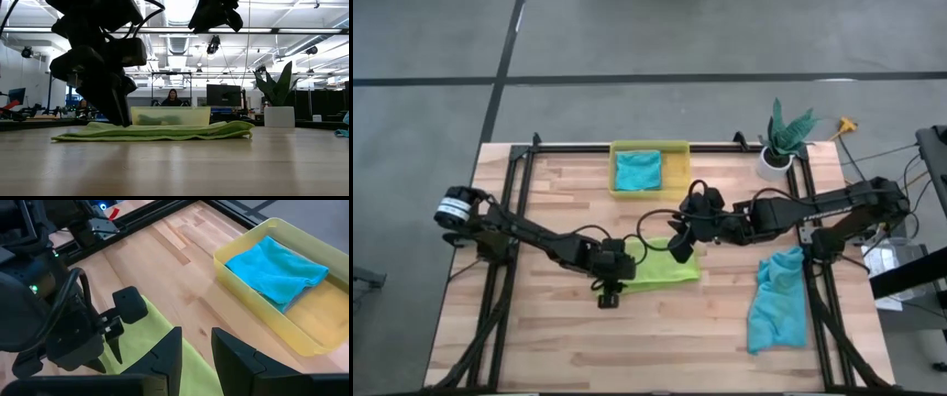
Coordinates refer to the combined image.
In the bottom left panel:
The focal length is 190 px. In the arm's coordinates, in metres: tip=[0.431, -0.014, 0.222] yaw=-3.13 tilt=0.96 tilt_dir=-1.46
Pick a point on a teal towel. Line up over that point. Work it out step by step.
Teal towel: at (277, 271)
Where the gripper would land: (211, 393)
Gap right in the image ≈ 0.151 m
Gap up in the image ≈ 0.218 m
Image right, in the arm's axes = (cos(yaw), sin(yaw)) = (cos(-3.13), sin(-3.13)) = (-1.000, -0.012)
Image up, in the arm's axes = (-sin(yaw), cos(yaw)) = (0.012, -1.000)
Move = gap right · image right + gap up · image up = 0.151 · (-1.000, -0.012) + 0.218 · (0.012, -1.000) = (-0.148, -0.220) m
Target = tip + move = (0.431, -0.014) + (-0.148, -0.220) = (0.283, -0.234) m
Length of the move = √((-0.148)² + (-0.220)²) = 0.265 m
Lined up to begin with (within 0.02 m)? 0.265 ≥ 0.02, so no
